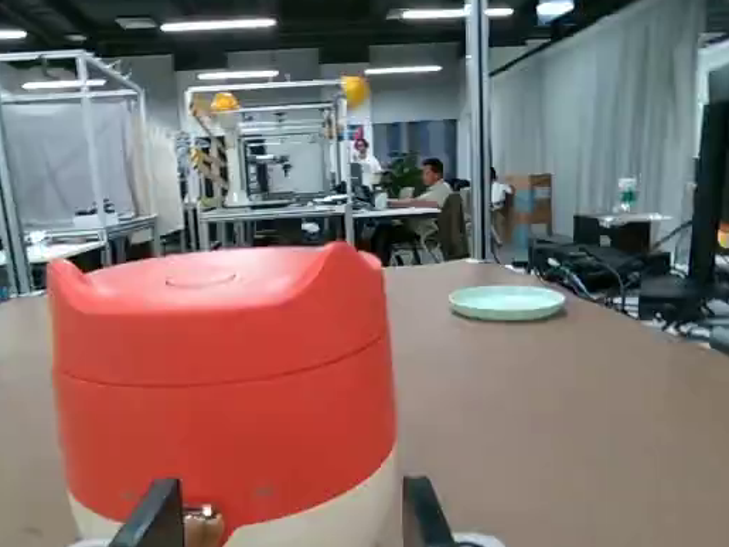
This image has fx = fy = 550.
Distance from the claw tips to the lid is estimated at 7.6 cm.
